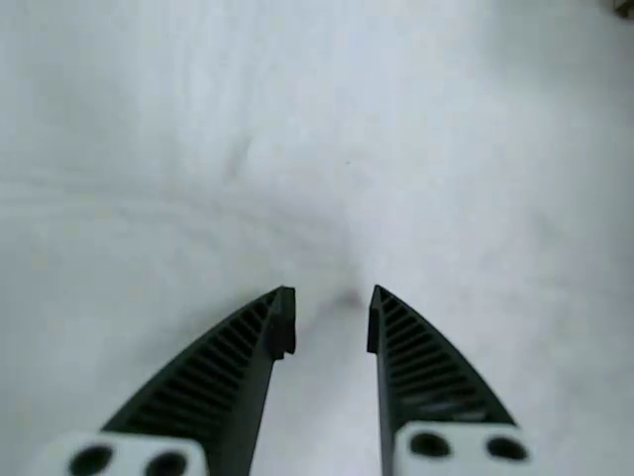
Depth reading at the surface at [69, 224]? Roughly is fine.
Around 15 centimetres.

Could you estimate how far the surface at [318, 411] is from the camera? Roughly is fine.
I'd say 16 centimetres.

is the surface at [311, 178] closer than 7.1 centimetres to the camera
no

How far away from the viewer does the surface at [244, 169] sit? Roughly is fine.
About 15 centimetres from the camera.

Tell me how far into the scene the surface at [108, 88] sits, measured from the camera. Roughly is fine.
Maybe 15 centimetres.

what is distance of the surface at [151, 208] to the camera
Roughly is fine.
Somewhere near 15 centimetres.

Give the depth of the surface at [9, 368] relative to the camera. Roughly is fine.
The depth is 15 centimetres.

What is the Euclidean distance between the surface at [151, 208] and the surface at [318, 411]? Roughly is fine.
Best guess: 9 centimetres.

